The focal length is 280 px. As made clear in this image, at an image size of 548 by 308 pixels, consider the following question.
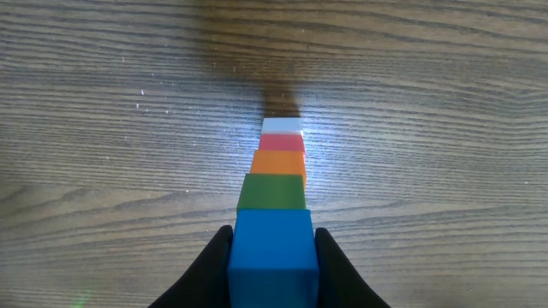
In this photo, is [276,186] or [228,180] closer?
[276,186]

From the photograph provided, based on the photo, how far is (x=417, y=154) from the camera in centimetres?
20.5

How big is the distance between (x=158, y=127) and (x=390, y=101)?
0.534 feet

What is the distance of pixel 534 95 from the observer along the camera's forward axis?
185 mm

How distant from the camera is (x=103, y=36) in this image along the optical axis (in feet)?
0.576

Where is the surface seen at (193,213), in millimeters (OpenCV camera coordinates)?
(-65, 47, 232)

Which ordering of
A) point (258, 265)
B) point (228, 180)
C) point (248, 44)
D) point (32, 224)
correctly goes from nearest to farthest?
1. point (258, 265)
2. point (248, 44)
3. point (228, 180)
4. point (32, 224)

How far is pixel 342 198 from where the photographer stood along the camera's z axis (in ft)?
0.728

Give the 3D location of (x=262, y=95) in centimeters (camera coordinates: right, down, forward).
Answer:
(-0.7, -4.2, 18.9)

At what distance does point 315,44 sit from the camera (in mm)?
175

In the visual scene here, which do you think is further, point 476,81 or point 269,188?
point 476,81

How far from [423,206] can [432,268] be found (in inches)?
2.78

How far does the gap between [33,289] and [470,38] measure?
16.77 inches

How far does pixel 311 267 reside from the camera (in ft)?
0.260

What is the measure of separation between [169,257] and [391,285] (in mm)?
207

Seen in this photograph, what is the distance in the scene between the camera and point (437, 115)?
19.2 centimetres

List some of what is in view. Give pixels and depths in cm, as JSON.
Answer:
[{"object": "white cube", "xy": [282, 126], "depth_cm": 18.4}, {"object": "orange cube", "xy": [278, 162], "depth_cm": 13.6}, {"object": "green cube", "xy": [271, 192], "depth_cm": 11.4}, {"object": "blue cube", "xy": [272, 261], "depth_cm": 8.1}]

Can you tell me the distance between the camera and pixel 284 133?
0.572ft
